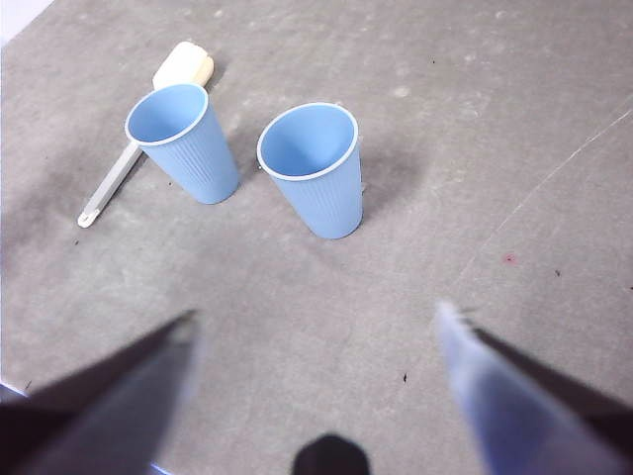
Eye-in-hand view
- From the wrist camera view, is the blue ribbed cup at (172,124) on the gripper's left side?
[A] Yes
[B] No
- [A]
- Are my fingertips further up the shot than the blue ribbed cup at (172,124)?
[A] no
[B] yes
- [A]
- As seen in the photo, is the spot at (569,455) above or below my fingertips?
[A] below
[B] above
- [A]
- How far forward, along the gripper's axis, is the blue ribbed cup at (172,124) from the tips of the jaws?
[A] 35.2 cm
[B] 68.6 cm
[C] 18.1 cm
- [A]
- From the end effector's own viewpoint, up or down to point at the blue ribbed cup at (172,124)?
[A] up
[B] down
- [A]
